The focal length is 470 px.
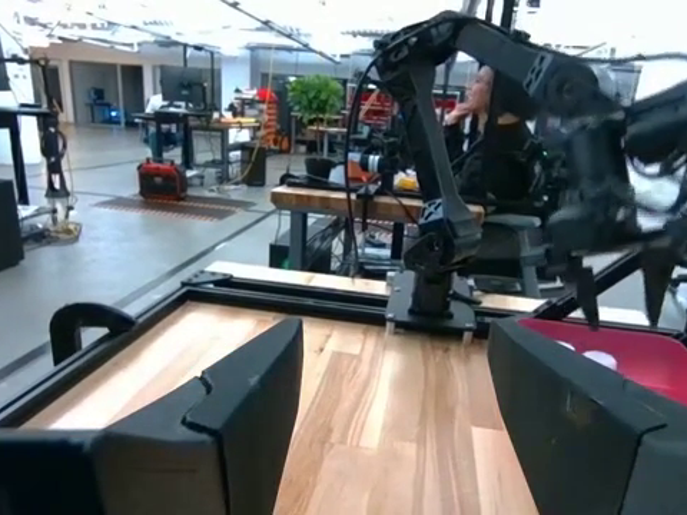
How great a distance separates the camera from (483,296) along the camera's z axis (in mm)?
715

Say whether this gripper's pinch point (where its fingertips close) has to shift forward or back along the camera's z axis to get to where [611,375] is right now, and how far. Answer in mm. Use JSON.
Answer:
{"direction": "back", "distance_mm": 34}

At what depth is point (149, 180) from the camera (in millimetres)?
5114

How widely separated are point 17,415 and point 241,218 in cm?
434.0

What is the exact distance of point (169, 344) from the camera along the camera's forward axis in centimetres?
59.4

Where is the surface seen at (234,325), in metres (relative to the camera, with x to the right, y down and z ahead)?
(-0.153, 0.096, 0.657)

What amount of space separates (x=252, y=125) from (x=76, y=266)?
2.429 metres

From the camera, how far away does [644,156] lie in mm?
422

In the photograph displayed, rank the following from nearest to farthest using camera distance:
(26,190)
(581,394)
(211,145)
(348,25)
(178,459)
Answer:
(178,459) < (581,394) < (26,190) < (348,25) < (211,145)

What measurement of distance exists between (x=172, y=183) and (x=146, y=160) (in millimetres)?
396

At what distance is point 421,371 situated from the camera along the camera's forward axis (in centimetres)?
56.2

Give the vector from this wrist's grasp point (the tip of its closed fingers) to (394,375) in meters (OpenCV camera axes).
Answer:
(0.046, 0.121, 0.443)

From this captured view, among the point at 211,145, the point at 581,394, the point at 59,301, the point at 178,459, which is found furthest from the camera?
the point at 211,145

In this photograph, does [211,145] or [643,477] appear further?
[211,145]

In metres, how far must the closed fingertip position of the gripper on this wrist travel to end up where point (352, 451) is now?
0.352

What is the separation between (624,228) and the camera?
40.8 centimetres

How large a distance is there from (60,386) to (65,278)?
294.3 centimetres

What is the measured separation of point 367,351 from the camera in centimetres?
60.3

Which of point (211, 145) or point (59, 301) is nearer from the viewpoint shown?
point (59, 301)

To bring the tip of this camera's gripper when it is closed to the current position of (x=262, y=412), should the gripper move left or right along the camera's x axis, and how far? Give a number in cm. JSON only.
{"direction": "left", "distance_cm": 2.7}

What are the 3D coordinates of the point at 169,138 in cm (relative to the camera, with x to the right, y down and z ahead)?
(-201.2, -138.4, 545.0)

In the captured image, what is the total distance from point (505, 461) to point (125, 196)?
18.534 feet

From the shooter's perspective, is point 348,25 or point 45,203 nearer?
point 45,203

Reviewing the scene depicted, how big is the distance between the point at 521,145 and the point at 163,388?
53.1 centimetres

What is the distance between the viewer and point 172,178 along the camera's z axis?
199.39 inches

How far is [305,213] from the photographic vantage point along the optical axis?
1.773 meters

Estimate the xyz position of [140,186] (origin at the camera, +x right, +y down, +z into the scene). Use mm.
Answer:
(-2230, -780, 5192)
